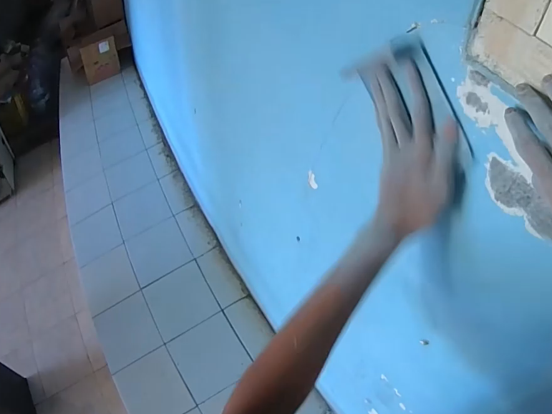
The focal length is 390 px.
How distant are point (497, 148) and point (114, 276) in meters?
1.875

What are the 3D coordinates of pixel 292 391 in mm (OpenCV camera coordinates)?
(7, 172, 334)

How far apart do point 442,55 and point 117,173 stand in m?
2.365

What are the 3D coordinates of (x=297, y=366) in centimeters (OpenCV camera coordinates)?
(1.4, 14.4, 33.0)

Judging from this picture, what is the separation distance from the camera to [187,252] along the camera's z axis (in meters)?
1.865

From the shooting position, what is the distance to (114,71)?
2936 mm

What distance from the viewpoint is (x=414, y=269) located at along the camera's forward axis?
0.452 m

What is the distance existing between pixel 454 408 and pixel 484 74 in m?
0.510

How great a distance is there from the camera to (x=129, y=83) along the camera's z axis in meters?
2.902

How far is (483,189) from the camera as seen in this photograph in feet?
0.970

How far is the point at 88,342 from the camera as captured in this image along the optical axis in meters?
2.040

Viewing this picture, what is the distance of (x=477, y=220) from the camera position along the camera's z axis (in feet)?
1.047

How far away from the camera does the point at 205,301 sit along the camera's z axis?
5.511 ft

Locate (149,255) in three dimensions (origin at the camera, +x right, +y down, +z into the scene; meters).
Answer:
(-0.647, 0.227, 1.851)

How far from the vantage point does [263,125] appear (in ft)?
2.366
